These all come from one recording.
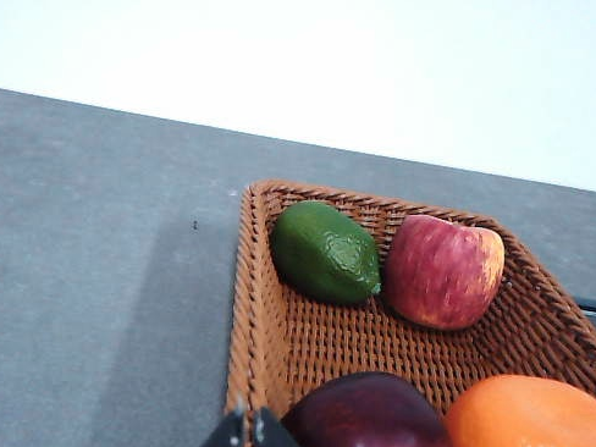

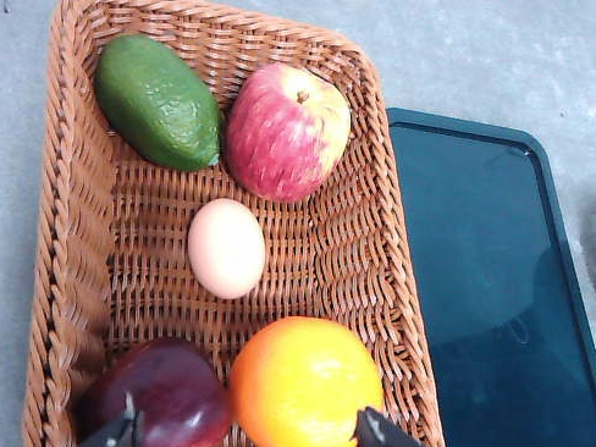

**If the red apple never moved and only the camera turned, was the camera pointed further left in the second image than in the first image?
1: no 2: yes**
1

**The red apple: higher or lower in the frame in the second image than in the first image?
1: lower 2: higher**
2

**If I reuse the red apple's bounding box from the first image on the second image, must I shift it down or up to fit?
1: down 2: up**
2

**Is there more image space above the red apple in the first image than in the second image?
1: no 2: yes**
2

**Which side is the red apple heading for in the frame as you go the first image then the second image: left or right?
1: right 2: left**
2

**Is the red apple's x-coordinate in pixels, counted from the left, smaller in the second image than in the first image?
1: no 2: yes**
2

